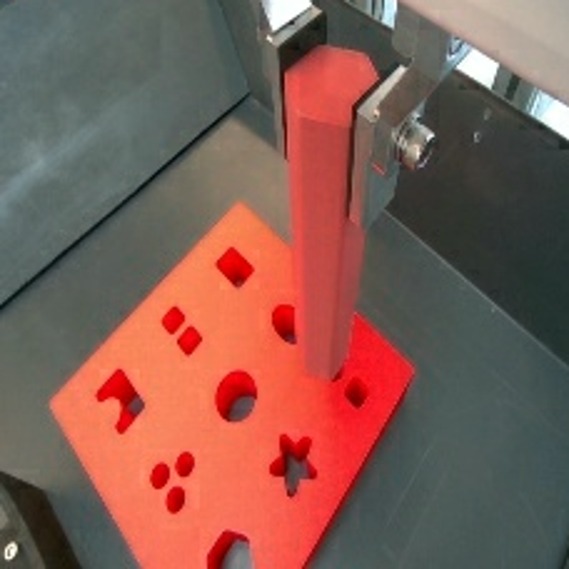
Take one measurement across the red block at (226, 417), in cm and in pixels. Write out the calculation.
Real size ≈ 22.5 cm
Endpoints: (126, 323), (331, 516)
Size in the image = √((331 − 126)² + (516 − 323)²) = 282 px
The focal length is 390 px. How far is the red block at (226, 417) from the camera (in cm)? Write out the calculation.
Depth = focal length × real size / size in the image = 390 × 22.5 / 282 = 31.1 cm
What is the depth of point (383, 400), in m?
0.33
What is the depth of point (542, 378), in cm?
38.7
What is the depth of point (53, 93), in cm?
45.4
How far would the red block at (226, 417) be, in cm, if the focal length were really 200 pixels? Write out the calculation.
Depth = focal length × real size / size in the image = 200 × 22.5 / 282 = 16.0 cm
